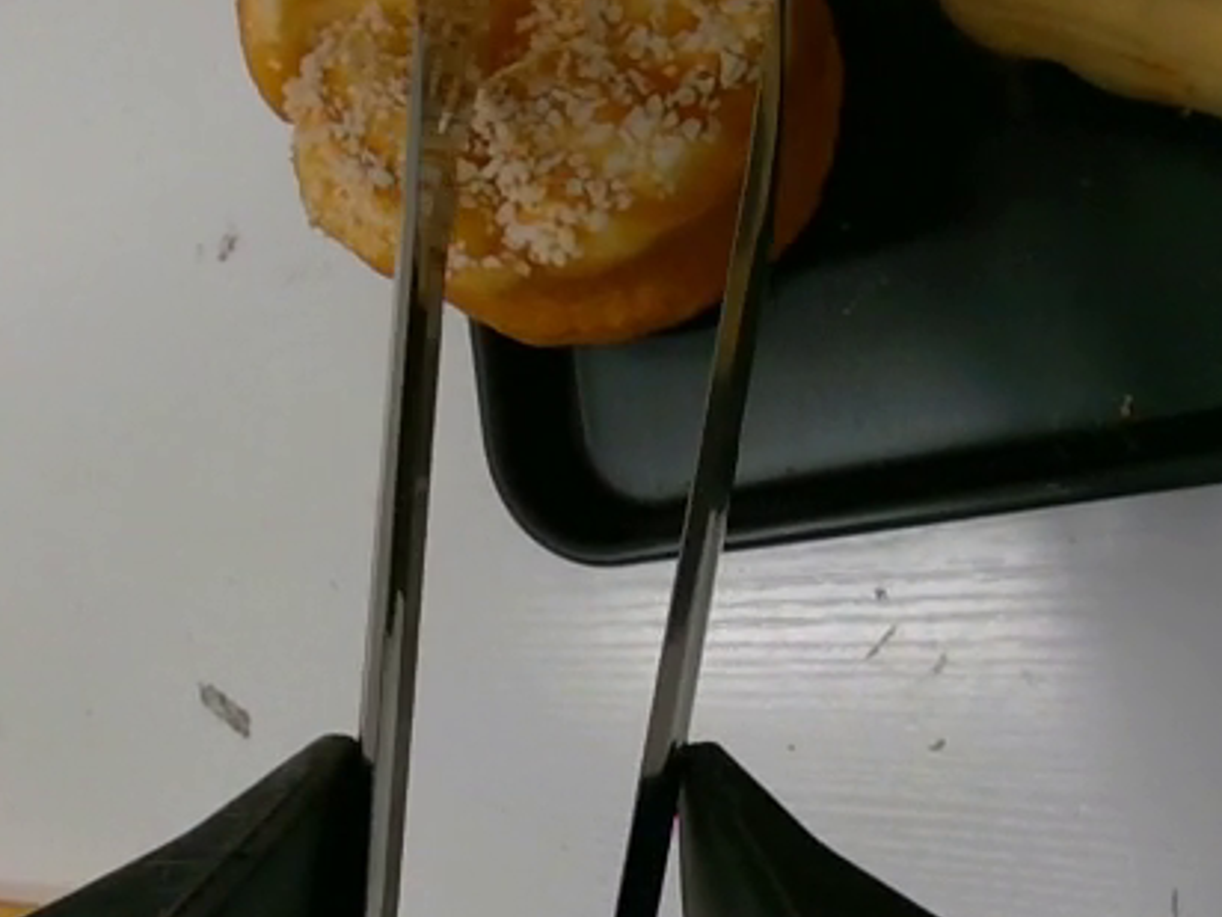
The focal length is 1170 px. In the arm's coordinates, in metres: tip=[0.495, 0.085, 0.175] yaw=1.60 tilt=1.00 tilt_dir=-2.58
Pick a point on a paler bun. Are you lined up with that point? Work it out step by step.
Paler bun: at (1187, 1)
Spot straight below the gripper: (949, 669)
Gap right in the picture ≈ 0.054 m
Gap up in the picture ≈ 0.118 m
Picture right, in the arm's axes = (cos(yaw), sin(yaw)) = (cos(1.60), sin(1.60)) = (-0.029, 1.000)
Picture up, in the arm's axes = (-sin(yaw), cos(yaw)) = (-1.000, -0.029)
Move = gap right × picture right + gap up × picture up = 0.054 × (-0.029, 1.000) + 0.118 × (-1.000, -0.029) = (-0.120, 0.051) m
New position = tip + move = (0.495, 0.085) + (-0.120, 0.051) = (0.375, 0.136) m
Distance to move = √((-0.120)² + 0.051²) = 0.130 m
Lined up (within 0.02 m)? 0.130 ≥ 0.02, so no
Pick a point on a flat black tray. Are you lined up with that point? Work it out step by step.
Flat black tray: at (1015, 298)
Spot straight below the gripper: (949, 669)
Gap right in the picture ≈ 0.014 m
Gap up in the picture ≈ 0.081 m
Picture right, in the arm's axes = (cos(yaw), sin(yaw)) = (cos(1.60), sin(1.60)) = (-0.029, 1.000)
Picture up, in the arm's axes = (-sin(yaw), cos(yaw)) = (-1.000, -0.029)
Move = gap right × picture right + gap up × picture up = 0.014 × (-0.029, 1.000) + 0.081 × (-1.000, -0.029) = (-0.081, 0.012) m
New position = tip + move = (0.495, 0.085) + (-0.081, 0.012) = (0.414, 0.097) m
Distance to move = √((-0.081)² + 0.012²) = 0.082 m
Lined up (within 0.02 m)? 0.082 ≥ 0.02, so no
